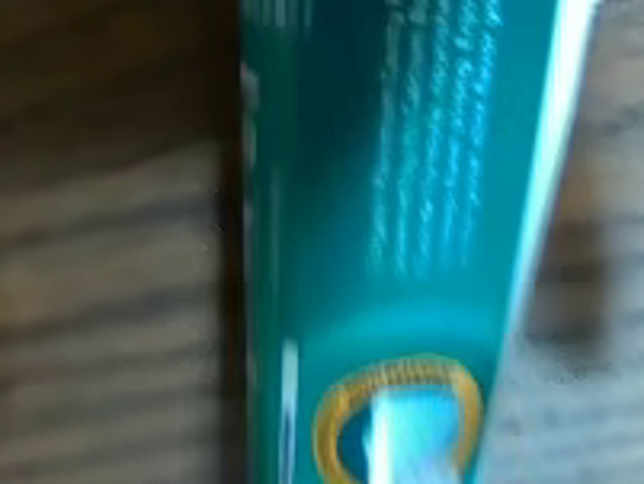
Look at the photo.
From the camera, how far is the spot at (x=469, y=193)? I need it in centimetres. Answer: 7.8
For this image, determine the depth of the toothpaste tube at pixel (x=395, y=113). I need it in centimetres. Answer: 7.4
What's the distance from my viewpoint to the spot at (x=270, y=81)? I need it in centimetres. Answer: 7.6
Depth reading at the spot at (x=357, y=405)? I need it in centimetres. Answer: 8.6
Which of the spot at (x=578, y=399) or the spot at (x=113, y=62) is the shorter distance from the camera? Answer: spot at (x=113, y=62)
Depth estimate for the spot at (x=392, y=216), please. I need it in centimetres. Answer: 7.8
